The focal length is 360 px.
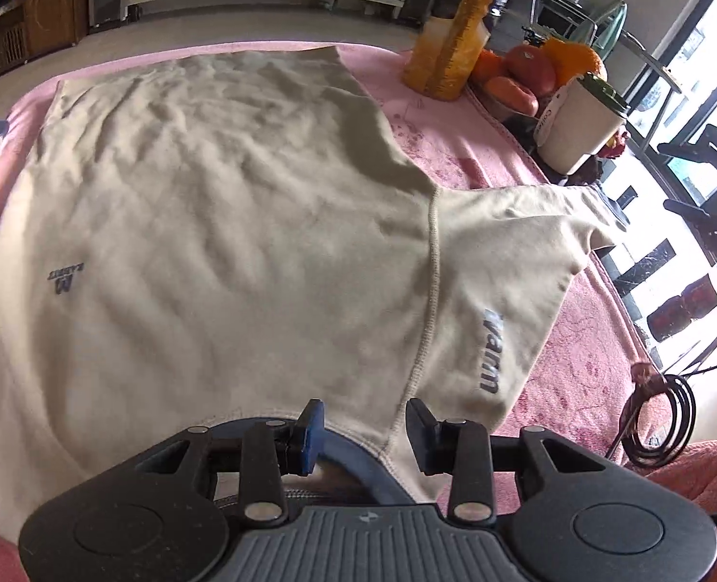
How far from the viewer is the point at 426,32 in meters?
0.384

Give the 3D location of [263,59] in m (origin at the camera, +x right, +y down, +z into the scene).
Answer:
(-0.129, -0.313, 0.397)

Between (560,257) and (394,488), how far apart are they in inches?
10.65

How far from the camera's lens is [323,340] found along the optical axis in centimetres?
21.5

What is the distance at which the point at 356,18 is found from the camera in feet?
5.846

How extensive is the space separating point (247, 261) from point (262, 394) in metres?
0.091

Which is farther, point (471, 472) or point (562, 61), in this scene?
point (562, 61)

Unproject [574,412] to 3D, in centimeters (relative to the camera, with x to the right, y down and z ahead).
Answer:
(17.1, 9.4, 23.6)

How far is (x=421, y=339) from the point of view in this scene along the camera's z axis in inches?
9.10

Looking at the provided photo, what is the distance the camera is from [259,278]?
0.746ft

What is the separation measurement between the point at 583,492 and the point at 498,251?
0.260m

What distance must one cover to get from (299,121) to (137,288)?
226 millimetres

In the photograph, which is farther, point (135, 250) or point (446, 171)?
point (446, 171)

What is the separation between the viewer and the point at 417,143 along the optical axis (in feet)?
1.199

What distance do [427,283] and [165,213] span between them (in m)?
0.201

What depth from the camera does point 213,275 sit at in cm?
22.0

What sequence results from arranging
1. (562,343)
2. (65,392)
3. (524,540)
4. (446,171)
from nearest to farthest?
1. (524,540)
2. (65,392)
3. (562,343)
4. (446,171)

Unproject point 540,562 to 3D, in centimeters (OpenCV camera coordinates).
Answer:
(2.9, 4.3, 3.9)

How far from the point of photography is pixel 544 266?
0.305 m

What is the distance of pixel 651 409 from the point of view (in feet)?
0.803

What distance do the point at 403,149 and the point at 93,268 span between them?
0.305m

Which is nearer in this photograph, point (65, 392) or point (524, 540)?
point (524, 540)

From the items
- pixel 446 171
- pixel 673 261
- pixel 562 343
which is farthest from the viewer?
pixel 673 261
